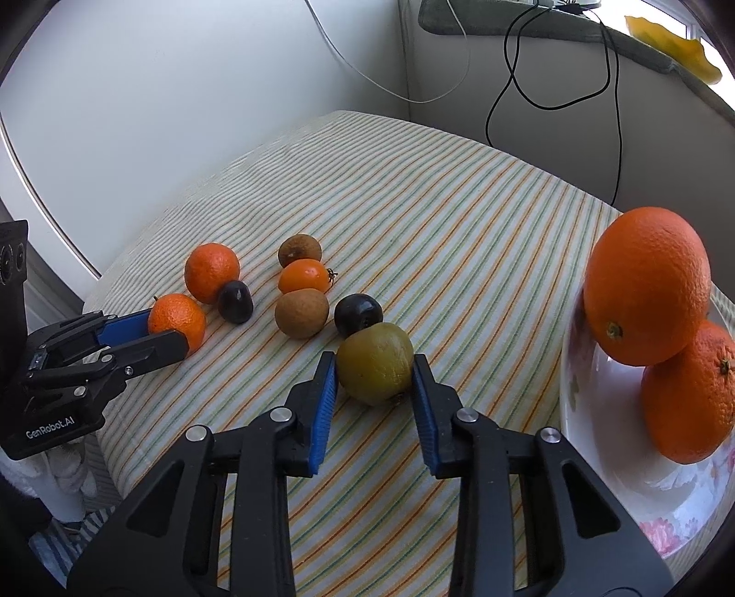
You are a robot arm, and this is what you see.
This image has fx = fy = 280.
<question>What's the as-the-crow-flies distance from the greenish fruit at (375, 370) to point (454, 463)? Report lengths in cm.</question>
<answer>around 4.6 cm</answer>
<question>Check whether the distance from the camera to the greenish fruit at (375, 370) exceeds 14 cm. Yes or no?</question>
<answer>no</answer>
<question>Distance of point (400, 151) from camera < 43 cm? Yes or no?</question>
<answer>yes</answer>
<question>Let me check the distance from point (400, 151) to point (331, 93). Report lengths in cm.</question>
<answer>around 21.7 cm</answer>
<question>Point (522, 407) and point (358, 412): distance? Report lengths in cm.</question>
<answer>around 7.5 cm</answer>
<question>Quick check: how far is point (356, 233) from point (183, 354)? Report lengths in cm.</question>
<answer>around 13.3 cm</answer>
